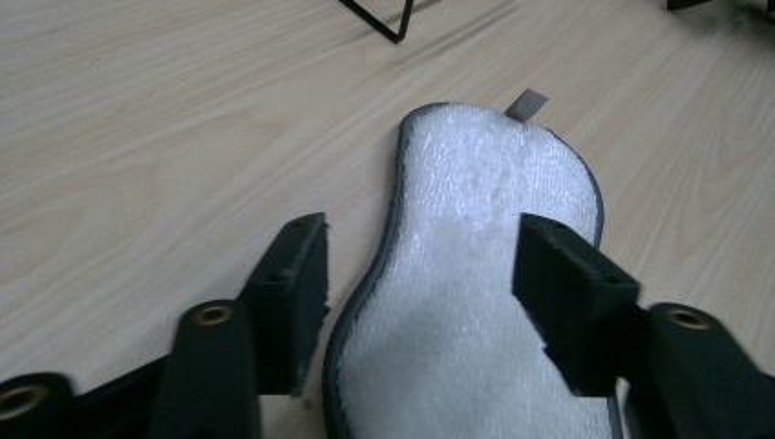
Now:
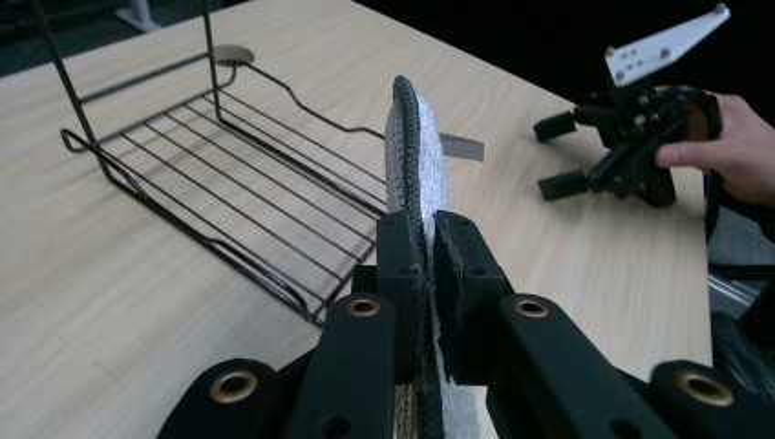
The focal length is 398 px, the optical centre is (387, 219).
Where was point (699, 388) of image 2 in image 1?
on the gripper
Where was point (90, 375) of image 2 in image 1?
[156, 18]
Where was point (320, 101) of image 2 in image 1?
out of view
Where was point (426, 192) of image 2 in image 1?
moved
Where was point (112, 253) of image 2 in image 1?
out of view
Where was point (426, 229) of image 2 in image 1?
moved
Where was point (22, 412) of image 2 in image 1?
[92, 26]
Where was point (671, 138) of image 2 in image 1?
out of view
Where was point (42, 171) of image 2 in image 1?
out of view
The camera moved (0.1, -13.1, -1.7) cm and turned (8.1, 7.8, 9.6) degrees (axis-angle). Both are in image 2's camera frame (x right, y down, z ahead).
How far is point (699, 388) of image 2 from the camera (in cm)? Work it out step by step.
Match in image 1: it moves with the camera, so can't triangulate
Depth by eye: about 5.6 cm
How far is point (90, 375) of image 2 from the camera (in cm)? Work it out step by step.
Match in image 1: (156, 18)
Lens distortion: small
Corrected for the turn = (156, 18) rotated by (-8.1, -7.8, -9.6) degrees = (65, 115)
Disparity in y = 115 - 375 = -260 px
Pixels from centre = 115 - 219 = -104 px
Depth = (focal length * move down - pixels from centre * move ahead) / disparity = (398 * (-13.1) - (-104) * (-1.7)) / (-260) = (-5213.8 - 176.8) / (-260) = -5390.6 / (-260) = 20.7 cm
